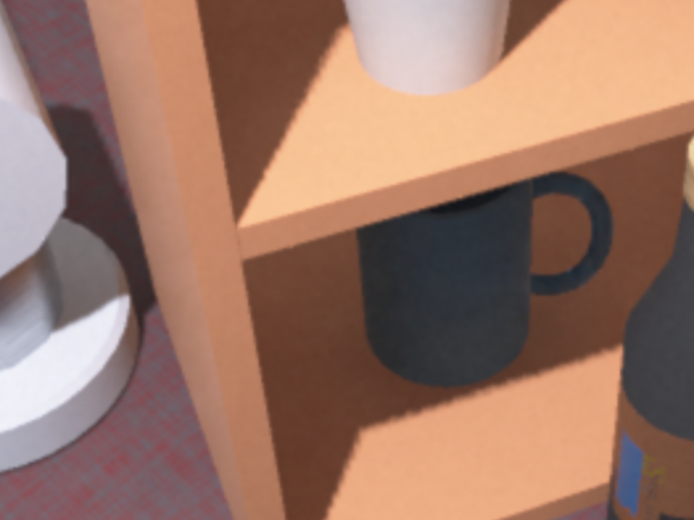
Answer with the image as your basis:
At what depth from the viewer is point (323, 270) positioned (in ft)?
2.532

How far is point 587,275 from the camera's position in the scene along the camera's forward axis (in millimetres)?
708

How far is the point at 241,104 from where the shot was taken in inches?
21.03

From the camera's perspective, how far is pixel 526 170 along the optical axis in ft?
1.700

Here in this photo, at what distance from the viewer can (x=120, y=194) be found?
0.839 metres

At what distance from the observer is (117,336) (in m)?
0.728

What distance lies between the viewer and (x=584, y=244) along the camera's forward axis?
2.532ft

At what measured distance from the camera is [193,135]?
1.512 feet
